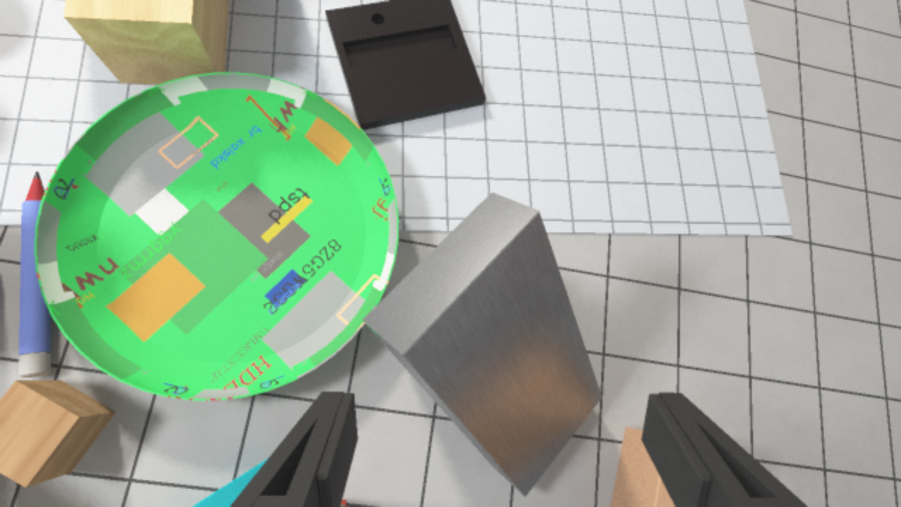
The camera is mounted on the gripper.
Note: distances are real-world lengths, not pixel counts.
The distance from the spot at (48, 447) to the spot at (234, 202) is 160 mm.
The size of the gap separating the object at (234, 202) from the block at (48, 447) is 21 mm.
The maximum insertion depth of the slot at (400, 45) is 6 mm.
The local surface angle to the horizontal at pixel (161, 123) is 38°.
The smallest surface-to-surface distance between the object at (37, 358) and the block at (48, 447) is 5 mm.
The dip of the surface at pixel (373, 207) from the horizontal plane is 38°.
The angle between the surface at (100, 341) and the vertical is 44°.
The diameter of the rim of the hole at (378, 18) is 10 mm.
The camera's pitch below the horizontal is 73°.
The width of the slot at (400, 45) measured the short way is 22 mm.
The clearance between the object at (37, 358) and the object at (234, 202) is 10 mm.
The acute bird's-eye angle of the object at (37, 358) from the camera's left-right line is 80°.
